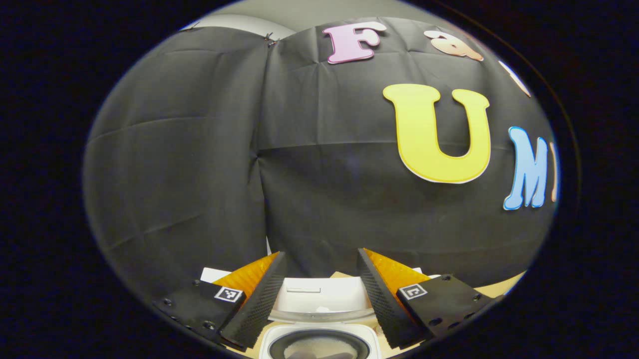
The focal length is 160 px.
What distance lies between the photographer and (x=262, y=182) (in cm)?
68.2

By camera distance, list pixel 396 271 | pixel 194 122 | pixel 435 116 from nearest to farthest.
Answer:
pixel 396 271 → pixel 435 116 → pixel 194 122

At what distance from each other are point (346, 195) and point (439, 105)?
475 mm

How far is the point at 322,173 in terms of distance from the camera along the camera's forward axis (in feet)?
1.88

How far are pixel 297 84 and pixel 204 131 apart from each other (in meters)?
0.43

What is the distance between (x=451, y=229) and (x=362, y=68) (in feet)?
2.33

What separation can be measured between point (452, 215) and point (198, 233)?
901mm

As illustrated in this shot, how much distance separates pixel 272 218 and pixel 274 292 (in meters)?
0.66

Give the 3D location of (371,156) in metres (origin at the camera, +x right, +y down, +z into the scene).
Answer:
(0.163, -0.089, 0.481)

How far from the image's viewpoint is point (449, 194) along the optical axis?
375mm

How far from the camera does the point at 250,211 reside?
0.65m

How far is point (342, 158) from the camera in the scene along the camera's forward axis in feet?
1.73

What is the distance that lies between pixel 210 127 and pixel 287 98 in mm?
345

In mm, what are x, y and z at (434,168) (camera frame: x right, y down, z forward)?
(341, -43, 387)

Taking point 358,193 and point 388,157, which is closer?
point 388,157

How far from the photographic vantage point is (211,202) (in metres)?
0.50

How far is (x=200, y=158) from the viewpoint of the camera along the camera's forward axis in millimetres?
454

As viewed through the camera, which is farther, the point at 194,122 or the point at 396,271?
the point at 194,122

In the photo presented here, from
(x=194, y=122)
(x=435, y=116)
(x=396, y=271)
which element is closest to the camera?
(x=396, y=271)

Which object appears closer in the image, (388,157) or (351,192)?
(388,157)

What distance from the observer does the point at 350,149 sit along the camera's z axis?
509mm

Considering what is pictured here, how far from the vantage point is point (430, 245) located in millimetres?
424

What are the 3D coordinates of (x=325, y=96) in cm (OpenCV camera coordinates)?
(2.2, -35.7, 51.3)
